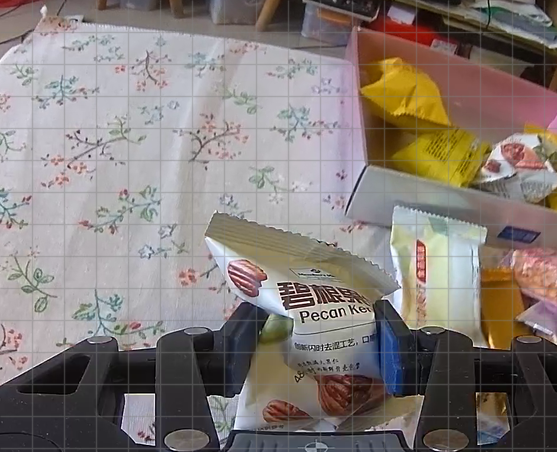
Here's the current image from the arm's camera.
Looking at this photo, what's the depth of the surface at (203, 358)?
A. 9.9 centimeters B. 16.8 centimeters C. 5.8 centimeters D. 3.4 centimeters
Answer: A.
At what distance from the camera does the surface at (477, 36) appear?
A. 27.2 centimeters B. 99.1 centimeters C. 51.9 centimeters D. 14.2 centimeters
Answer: B.
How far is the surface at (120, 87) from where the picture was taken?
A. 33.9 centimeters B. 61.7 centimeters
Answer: A.
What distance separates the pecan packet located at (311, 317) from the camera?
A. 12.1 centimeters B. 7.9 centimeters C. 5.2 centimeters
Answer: A.
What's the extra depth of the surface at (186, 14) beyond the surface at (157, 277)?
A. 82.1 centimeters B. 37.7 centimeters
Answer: A.
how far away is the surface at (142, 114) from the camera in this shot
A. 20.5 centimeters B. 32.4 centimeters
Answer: B.
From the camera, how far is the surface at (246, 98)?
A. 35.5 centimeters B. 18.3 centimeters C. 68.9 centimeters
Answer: A.
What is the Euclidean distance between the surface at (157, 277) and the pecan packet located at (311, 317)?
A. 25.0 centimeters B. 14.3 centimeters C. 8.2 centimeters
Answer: B.
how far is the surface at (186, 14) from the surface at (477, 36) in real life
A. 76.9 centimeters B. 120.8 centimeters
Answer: A.
